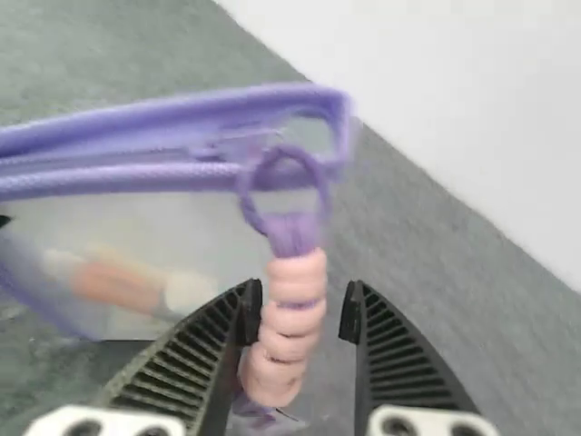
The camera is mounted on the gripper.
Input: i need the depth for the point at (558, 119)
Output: Looks like 0.403 metres.
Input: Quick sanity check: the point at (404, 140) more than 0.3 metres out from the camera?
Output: Yes.
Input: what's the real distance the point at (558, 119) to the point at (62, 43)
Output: approx 0.483 metres
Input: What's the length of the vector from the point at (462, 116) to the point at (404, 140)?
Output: Roughly 0.072 metres.
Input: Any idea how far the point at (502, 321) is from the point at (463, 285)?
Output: Close to 0.050 metres.
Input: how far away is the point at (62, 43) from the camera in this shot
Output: Estimated at 0.386 metres.
